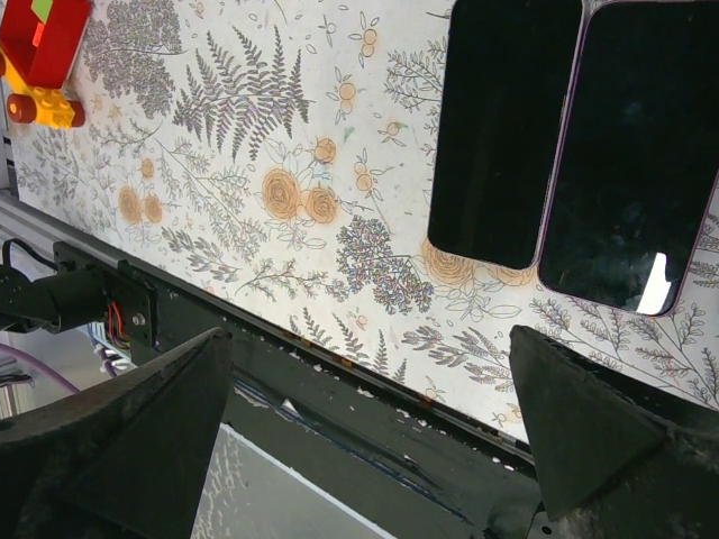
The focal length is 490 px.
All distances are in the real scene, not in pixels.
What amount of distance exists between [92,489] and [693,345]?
272 mm

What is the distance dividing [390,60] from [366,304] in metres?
0.167

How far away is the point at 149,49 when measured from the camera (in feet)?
1.409

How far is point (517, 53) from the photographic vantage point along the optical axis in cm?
25.3

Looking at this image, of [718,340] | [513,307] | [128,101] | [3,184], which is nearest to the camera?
[718,340]

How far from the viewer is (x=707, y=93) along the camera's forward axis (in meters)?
0.211

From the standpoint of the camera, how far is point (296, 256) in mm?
389

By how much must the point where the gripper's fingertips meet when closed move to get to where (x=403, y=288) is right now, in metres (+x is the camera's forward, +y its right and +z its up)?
(0.188, 0.028, 0.007)

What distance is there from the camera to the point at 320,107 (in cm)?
34.1

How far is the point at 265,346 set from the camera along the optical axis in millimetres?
436

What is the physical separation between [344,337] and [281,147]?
0.153 meters

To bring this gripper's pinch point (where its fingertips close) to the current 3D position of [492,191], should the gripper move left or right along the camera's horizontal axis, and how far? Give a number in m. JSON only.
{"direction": "right", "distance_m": 0.073}

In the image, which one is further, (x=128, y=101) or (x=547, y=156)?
(x=128, y=101)

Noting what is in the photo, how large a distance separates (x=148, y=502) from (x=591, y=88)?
9.88 inches

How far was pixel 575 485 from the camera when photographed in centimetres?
9.8

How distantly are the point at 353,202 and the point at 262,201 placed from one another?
3.54 inches

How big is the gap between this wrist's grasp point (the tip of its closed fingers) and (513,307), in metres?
0.172

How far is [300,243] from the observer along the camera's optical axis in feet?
1.254

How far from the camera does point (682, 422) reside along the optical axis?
7.1 centimetres

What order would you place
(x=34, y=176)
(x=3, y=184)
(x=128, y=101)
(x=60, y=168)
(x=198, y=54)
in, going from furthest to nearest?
1. (x=3, y=184)
2. (x=34, y=176)
3. (x=60, y=168)
4. (x=128, y=101)
5. (x=198, y=54)

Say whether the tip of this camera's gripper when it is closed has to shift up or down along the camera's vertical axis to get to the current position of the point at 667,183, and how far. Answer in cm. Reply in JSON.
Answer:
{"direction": "up", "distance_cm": 6.1}

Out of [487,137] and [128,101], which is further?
[128,101]

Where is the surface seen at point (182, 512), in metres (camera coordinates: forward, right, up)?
(0.111, -0.040, -0.056)

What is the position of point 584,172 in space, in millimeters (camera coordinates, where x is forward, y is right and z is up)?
(248, 117, 50)

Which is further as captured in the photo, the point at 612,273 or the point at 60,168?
the point at 60,168

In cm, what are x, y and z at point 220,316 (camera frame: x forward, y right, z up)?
(46.0, -13.0, -4.4)

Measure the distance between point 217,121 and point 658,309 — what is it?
0.345 metres
